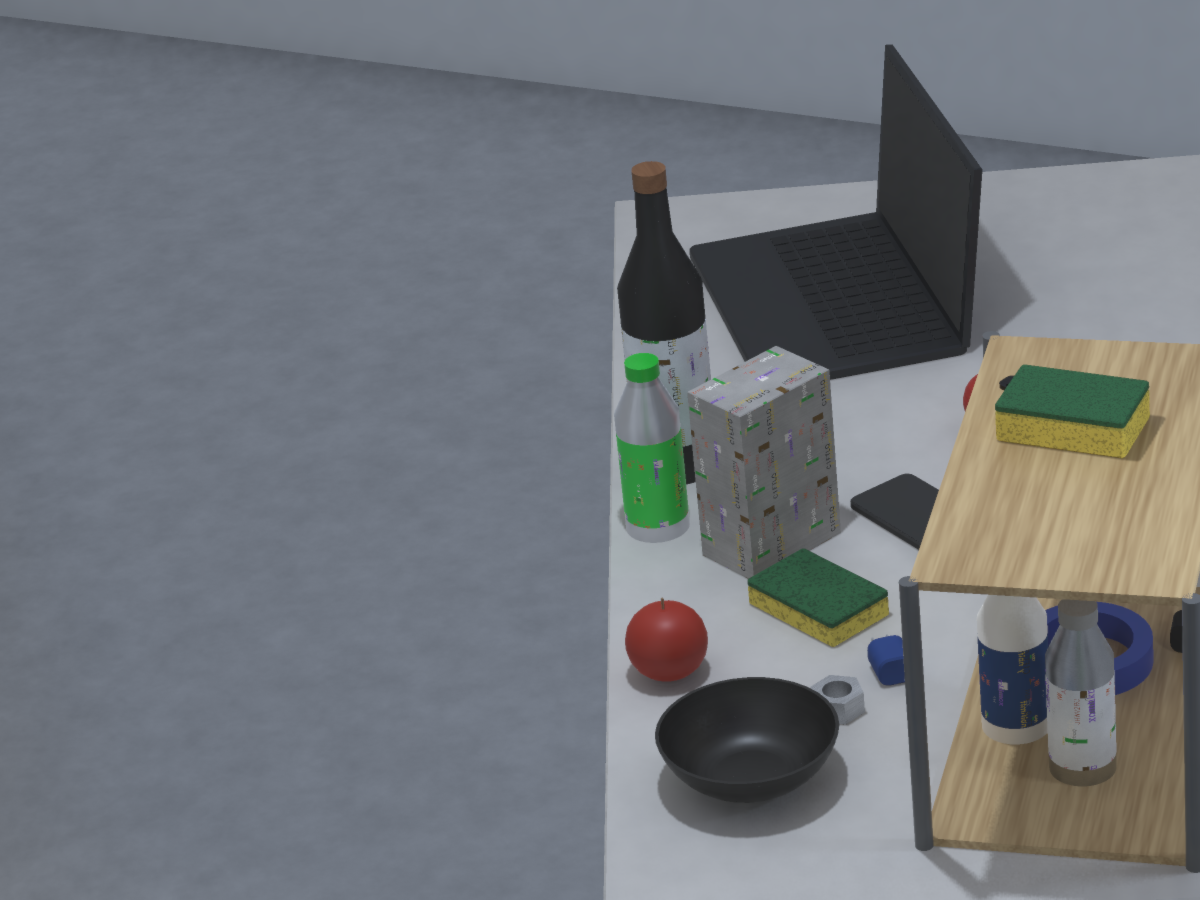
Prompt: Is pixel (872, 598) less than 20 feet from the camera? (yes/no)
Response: Yes.

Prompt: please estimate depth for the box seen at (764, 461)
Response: About 10.0 feet.

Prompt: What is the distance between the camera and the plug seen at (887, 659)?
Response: About 9.6 feet.

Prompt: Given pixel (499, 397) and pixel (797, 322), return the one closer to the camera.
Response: Pixel (797, 322).

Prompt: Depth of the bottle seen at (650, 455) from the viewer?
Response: About 10.2 feet.

